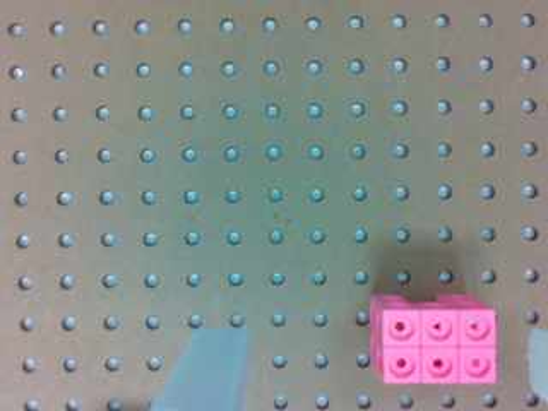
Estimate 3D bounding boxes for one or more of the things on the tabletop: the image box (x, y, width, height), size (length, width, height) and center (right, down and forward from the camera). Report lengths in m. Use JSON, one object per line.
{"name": "pink toy block", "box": [370, 336, 12, 39], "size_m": [0.022, 0.004, 0.030], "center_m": [0.074, 0.109, 0.388]}

